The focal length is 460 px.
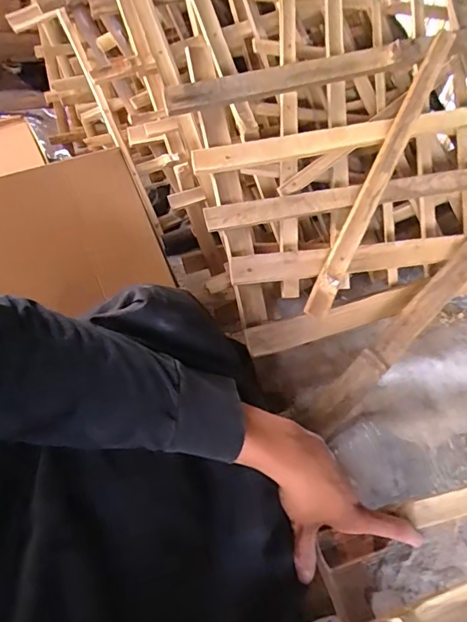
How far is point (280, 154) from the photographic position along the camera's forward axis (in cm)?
64.7

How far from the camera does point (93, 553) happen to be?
1.252 feet

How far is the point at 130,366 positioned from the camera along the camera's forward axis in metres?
0.383

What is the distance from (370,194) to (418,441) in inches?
13.36

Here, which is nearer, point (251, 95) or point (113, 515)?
point (113, 515)

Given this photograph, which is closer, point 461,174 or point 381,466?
point 381,466

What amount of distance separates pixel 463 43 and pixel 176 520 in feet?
2.617

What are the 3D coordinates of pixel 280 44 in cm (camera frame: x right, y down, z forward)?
(7.1, -40.7, 69.4)

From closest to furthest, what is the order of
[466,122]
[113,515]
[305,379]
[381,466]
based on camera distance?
[113,515] < [381,466] < [305,379] < [466,122]

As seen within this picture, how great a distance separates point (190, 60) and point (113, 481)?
1.847 ft

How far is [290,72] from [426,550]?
0.637m

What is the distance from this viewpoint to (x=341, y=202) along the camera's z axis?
0.666 metres

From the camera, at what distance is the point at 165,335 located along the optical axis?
0.437 metres

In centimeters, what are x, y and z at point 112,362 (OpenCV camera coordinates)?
(-10.0, 4.2, 37.7)

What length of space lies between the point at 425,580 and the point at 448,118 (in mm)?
629

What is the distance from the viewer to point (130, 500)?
405mm

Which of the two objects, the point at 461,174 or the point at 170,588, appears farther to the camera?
the point at 461,174

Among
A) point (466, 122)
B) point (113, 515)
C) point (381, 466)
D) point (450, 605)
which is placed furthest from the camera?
point (466, 122)

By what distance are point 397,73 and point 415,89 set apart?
6.4cm

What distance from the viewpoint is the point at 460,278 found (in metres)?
0.671

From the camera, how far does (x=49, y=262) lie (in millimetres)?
637

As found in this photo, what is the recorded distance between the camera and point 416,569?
52.6cm

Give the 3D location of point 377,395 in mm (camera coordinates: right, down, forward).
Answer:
(194, 114, 640)
